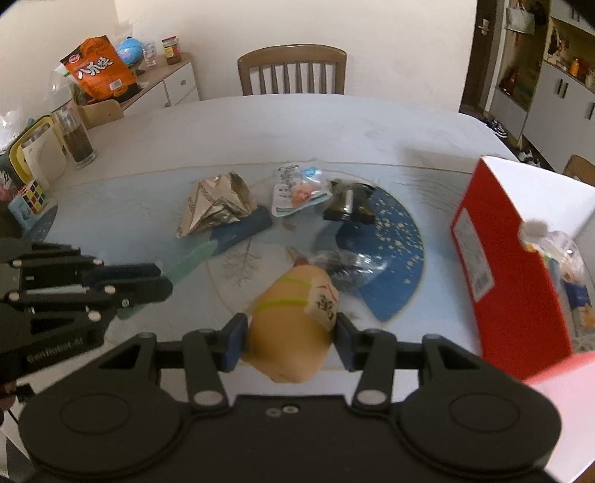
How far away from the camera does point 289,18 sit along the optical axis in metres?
0.849

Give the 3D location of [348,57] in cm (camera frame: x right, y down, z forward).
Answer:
(25.0, -85.4, 97.5)

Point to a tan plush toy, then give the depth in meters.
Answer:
[289, 326], 0.119 meters

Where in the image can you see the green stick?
(193, 258)

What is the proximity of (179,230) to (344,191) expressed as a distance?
0.197m

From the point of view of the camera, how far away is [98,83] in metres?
0.557

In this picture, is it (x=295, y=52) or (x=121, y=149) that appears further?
(x=295, y=52)

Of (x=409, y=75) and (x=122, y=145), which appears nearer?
(x=122, y=145)

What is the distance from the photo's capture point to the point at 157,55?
0.952 metres

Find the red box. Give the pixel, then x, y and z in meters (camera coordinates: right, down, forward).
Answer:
(509, 282), at (0.185, 0.027, 0.180)

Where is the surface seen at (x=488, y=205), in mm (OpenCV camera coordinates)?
(189, -44, 215)

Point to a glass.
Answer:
(78, 145)

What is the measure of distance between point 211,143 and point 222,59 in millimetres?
895

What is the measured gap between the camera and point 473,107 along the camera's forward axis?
2.311 m

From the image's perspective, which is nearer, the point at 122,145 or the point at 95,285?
the point at 95,285

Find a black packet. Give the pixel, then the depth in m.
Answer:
(350, 208), 0.289 m

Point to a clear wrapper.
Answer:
(346, 260)

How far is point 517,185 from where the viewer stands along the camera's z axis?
0.234 m

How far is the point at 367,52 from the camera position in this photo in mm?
942

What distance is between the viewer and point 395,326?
23.5 cm

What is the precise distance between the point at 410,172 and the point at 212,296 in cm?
32.4

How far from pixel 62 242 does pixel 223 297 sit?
316mm

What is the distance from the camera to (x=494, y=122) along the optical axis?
2.010 m
